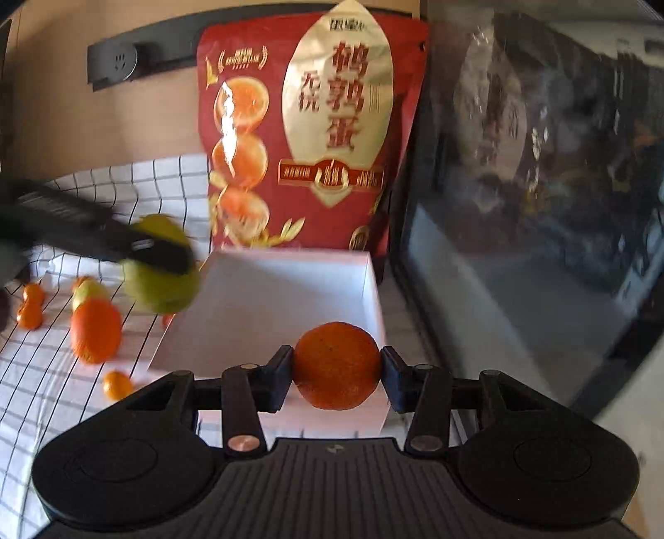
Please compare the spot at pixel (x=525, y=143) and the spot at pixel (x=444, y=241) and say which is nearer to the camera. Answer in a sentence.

In the depth comparison of the spot at pixel (x=525, y=143) and the spot at pixel (x=444, y=241), the closer one is the spot at pixel (x=525, y=143).

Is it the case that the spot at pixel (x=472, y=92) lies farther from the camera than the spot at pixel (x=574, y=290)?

Yes

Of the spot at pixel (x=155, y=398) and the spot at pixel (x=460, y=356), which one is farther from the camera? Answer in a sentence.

Of the spot at pixel (x=460, y=356) and the spot at pixel (x=155, y=398), the camera is farther from the spot at pixel (x=460, y=356).

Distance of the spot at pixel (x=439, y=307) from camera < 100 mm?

No

